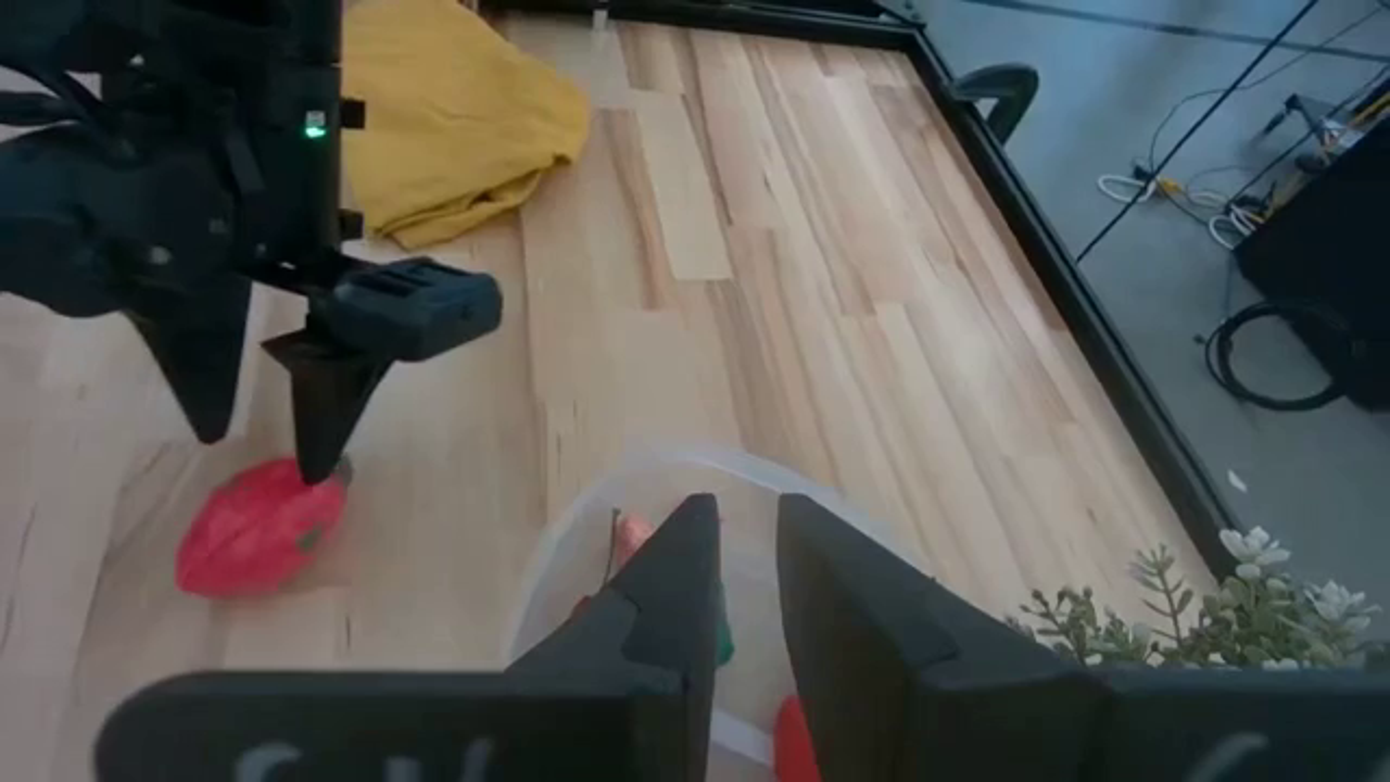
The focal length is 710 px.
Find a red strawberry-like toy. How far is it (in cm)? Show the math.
Position in the image: (268, 518)
Endpoints: (262, 465), (262, 594)
Size in pixels = 594 - 465 = 129 px
Physical size ≈ 5.3 cm
Distance = focal length × physical size / size in pixels = 710 × 5.3 / 129 = 29.2 cm
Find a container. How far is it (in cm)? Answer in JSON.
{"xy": [659, 476], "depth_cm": 37.6}
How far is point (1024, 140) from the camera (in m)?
2.33
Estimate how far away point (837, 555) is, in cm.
8.3
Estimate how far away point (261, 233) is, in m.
0.24
